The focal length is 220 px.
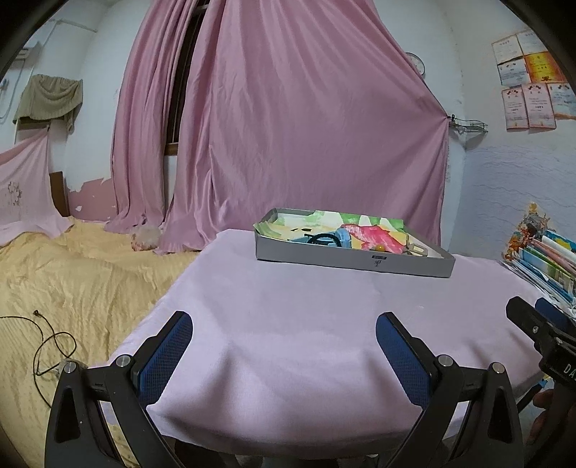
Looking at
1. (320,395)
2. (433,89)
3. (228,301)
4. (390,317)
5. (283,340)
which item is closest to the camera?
(390,317)

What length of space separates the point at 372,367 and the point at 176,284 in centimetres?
21.7

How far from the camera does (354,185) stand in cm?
109.4

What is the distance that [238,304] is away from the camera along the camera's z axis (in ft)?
0.703

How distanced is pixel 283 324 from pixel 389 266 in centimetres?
20.1

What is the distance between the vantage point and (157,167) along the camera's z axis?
118.5cm

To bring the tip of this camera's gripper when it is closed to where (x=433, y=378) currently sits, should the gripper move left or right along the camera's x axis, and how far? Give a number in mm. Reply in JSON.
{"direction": "right", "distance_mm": 52}

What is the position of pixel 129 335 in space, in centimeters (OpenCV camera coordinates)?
(-13.5, 7.3, 14.8)

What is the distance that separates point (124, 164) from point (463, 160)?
7.925 feet

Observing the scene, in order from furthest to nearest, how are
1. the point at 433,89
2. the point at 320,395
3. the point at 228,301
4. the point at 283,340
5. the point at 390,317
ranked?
the point at 433,89
the point at 228,301
the point at 283,340
the point at 320,395
the point at 390,317

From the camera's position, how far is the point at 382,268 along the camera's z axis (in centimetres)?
31.1

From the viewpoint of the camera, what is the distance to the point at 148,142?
1.085 meters

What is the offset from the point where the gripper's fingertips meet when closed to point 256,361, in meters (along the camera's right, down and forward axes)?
(-0.020, 0.047, 0.019)

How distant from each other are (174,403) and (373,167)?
123.0cm

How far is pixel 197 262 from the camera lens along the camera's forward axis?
29.1cm

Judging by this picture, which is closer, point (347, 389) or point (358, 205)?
point (347, 389)

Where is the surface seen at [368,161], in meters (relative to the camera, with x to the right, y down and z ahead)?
(0.447, -0.477, 1.056)

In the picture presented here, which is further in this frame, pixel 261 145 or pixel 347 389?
pixel 261 145

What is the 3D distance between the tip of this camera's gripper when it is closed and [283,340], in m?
0.059

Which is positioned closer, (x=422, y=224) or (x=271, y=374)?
(x=271, y=374)

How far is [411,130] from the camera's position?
97.4cm

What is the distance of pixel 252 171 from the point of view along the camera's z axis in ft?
3.435

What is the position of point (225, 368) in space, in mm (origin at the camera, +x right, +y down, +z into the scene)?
(-42, 84, 138)

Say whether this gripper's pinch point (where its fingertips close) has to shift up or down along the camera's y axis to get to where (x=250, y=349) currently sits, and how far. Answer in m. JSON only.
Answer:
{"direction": "down", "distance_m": 0.042}

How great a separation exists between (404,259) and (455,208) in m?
1.365

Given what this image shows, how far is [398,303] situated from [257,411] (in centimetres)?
20.3

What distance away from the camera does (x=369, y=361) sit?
154 millimetres
